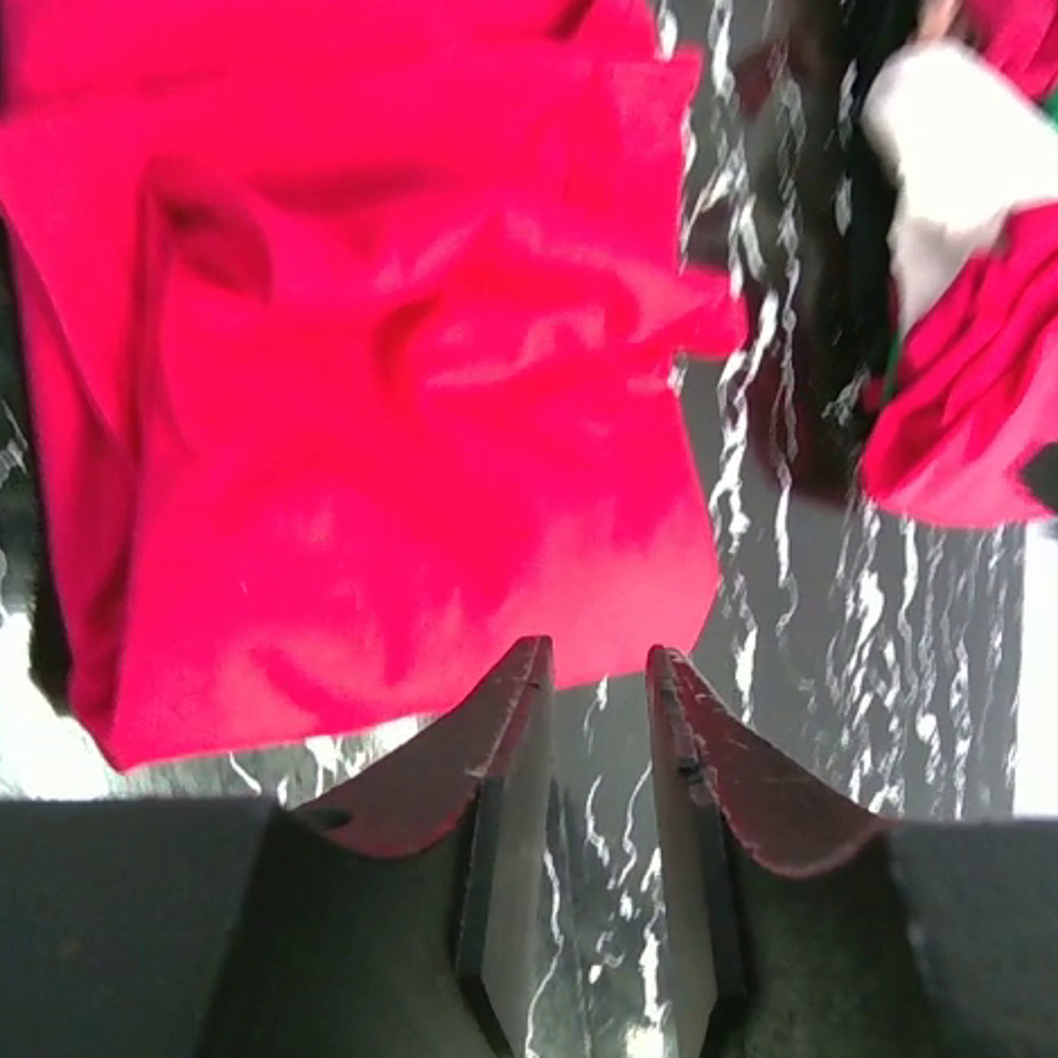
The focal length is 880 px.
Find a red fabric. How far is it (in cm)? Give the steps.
Pixel: (362, 305)
Endpoints: (32, 392), (685, 273)
Size in the image = sqrt((685 - 32)**2 + (392 - 273)**2) = 664 px
True size ~ 16.7 cm
Distance = focal length * true size / size in the image = 880 * 16.7 / 664 = 22.1 cm
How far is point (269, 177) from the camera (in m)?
0.213
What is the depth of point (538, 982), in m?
0.348
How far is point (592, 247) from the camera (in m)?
0.229
